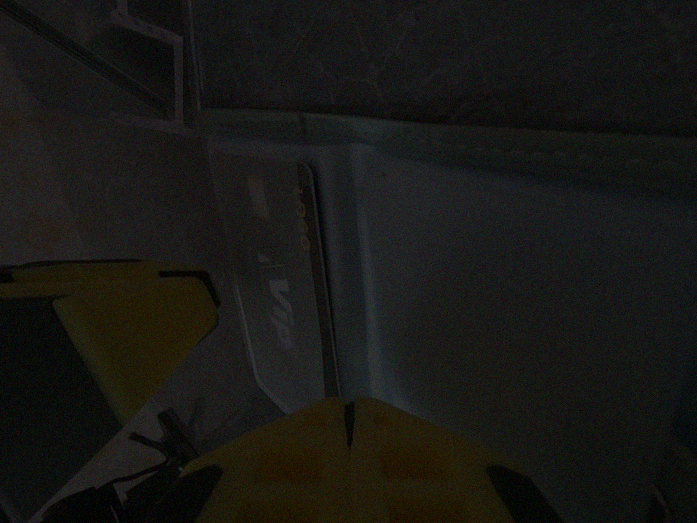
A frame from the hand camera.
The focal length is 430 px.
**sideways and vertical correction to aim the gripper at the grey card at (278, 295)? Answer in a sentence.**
For a straight-on approach to the grey card at (278, 295), shift the end effector 21 mm to the left and 10 mm up.

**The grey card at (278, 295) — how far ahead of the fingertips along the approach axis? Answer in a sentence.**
The gripper's remaining advance to be level with the grey card at (278, 295) is 35 mm.

